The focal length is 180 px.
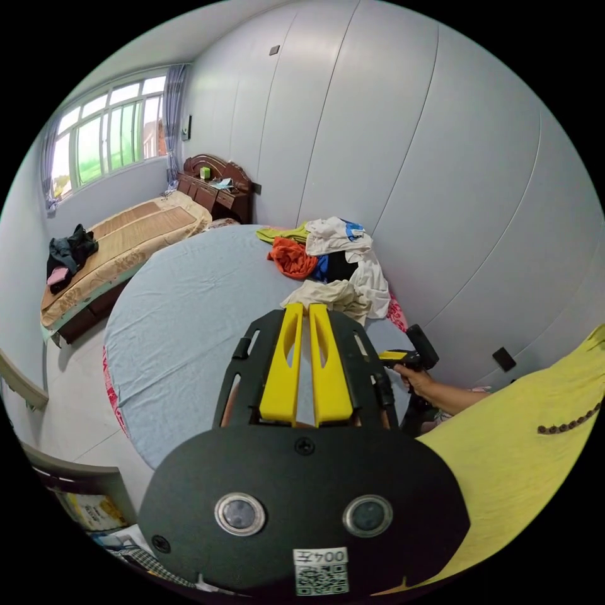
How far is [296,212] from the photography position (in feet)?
4.482

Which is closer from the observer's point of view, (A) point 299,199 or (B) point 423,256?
(B) point 423,256

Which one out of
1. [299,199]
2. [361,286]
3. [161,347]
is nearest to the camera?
[161,347]

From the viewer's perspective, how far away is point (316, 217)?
1.268 meters

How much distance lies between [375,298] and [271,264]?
583 mm

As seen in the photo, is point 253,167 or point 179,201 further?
point 179,201

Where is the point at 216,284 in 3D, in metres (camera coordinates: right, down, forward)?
(-0.426, -0.117, 0.785)

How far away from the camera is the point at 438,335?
41.78 inches

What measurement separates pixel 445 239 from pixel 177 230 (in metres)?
2.355

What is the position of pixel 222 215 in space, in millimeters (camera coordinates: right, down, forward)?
(-938, -1054, 1729)

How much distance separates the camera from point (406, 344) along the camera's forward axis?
31.10 inches

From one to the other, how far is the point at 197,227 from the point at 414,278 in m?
2.146

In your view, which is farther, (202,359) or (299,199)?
(299,199)

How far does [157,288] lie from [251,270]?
0.500m

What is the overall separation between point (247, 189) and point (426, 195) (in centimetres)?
157.6

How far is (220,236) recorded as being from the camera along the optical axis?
104.8 cm

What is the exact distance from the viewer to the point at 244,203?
5.224 ft

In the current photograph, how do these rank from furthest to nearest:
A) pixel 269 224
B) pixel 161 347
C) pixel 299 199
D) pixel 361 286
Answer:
1. pixel 269 224
2. pixel 299 199
3. pixel 361 286
4. pixel 161 347

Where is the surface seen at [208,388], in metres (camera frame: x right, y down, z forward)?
(-0.317, 0.260, 0.499)

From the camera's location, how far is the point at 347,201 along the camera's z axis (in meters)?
1.045

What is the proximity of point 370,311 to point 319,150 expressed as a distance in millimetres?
1133

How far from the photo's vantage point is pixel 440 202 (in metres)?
0.684

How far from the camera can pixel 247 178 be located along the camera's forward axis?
4.777ft
